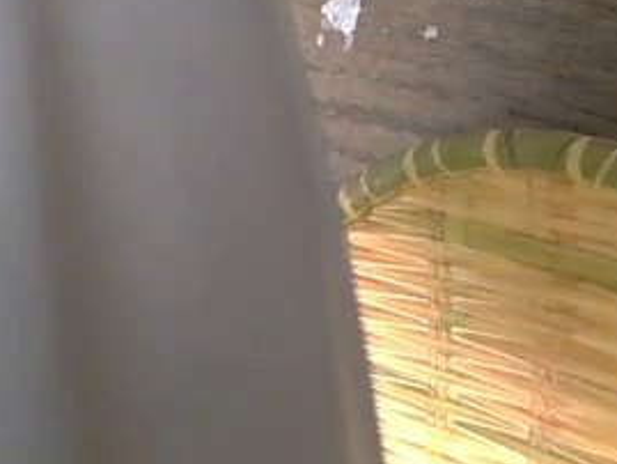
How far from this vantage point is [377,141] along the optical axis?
0.246m

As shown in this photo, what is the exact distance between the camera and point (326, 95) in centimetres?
25.9

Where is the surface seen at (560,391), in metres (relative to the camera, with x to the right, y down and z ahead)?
(0.053, 0.034, 0.197)

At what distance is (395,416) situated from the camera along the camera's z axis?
232mm

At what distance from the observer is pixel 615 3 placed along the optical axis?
0.196 m

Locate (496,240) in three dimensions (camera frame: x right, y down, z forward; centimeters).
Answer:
(3.9, 0.2, 20.0)

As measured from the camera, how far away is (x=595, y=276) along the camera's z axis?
0.185m

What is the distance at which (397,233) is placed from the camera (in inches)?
8.55

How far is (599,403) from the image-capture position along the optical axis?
0.190m

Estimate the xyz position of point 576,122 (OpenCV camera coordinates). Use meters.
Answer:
(0.056, -0.023, 0.204)

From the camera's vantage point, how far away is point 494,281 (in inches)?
8.02

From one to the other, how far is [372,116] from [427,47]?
2.4 cm

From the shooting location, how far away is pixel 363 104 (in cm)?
24.9
